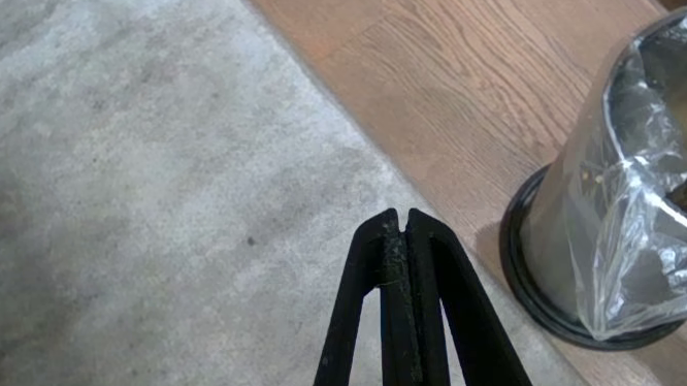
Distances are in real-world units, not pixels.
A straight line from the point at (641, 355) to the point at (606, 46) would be 0.403 meters long.
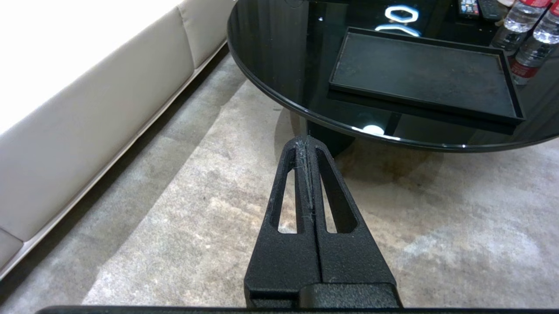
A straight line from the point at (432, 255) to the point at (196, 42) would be 1.086 meters long.
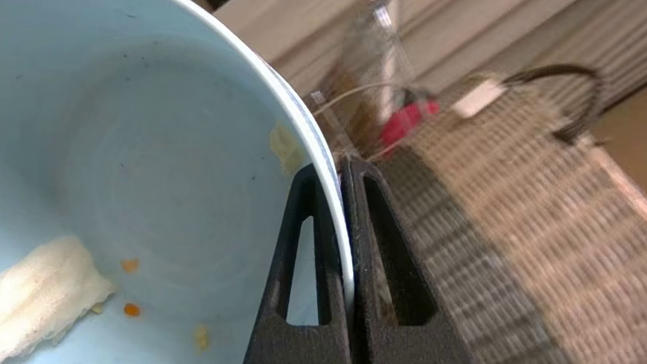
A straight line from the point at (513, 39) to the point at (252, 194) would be 1.347 meters long.
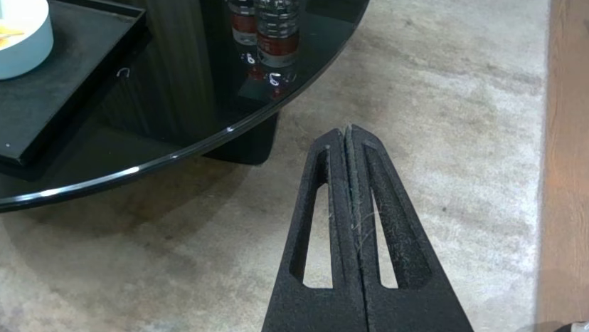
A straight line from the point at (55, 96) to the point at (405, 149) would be 0.772 meters long.
